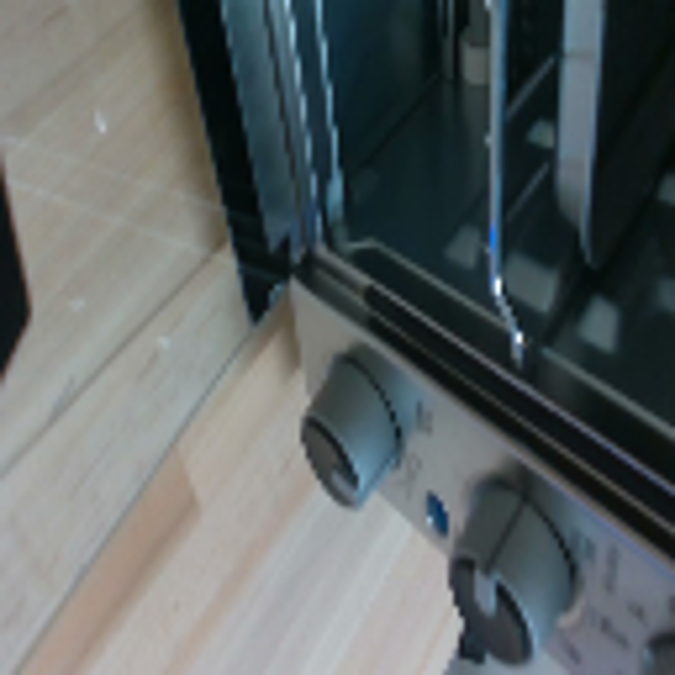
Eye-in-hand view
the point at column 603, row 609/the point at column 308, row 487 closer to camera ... the point at column 603, row 609
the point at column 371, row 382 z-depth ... 23cm
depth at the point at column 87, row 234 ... 20cm
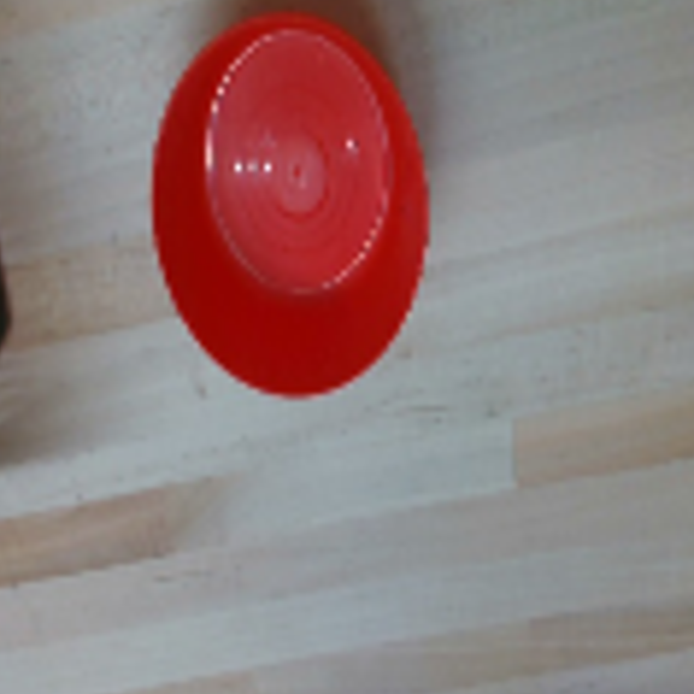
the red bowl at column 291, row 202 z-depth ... 34cm
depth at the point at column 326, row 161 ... 34cm
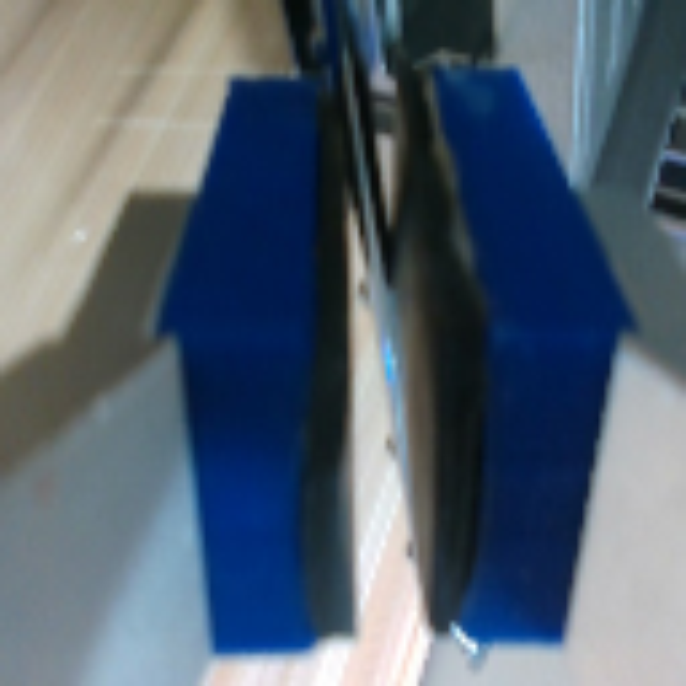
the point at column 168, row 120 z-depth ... 18cm
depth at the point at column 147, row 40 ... 18cm
